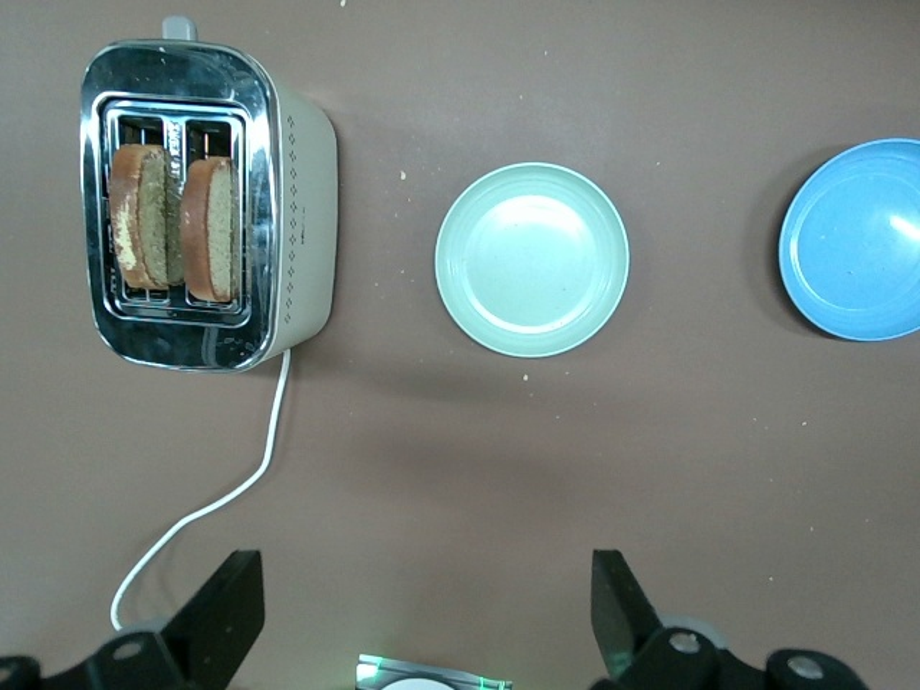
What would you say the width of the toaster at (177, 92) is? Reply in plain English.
21.7 centimetres, roughly.
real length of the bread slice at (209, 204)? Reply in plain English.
It comes to about 10.1 centimetres.
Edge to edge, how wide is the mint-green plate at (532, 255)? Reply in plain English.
About 19.8 centimetres across.
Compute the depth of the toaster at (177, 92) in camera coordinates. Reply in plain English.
Somewhere near 40.4 centimetres.
